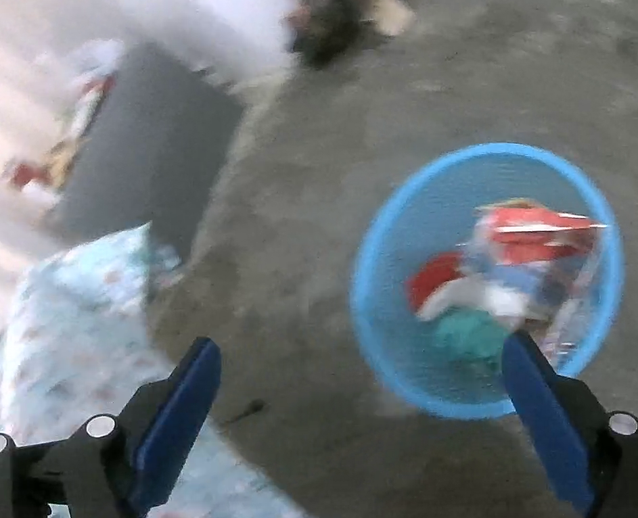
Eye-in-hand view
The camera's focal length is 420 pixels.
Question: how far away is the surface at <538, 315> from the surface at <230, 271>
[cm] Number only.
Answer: 74.0

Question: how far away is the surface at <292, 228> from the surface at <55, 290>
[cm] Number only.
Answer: 51.6

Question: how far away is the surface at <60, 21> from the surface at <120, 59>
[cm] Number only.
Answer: 26.8

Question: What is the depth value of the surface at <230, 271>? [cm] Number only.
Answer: 98.3

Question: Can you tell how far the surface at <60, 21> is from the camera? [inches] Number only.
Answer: 38.7

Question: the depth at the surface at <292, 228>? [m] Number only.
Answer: 0.878

